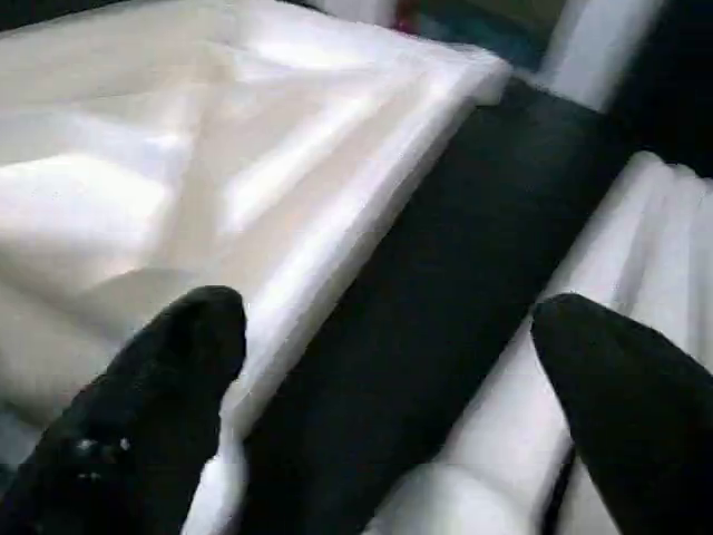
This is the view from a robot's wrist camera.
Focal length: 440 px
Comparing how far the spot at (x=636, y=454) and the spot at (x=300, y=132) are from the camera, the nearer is the spot at (x=636, y=454).
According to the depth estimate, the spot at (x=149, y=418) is 0.06 m from the camera.
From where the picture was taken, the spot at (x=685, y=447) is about 0.06 m away.
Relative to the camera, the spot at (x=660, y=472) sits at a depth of 0.06 m.
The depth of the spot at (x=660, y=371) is 0.07 m.
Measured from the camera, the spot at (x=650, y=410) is 0.06 m away.
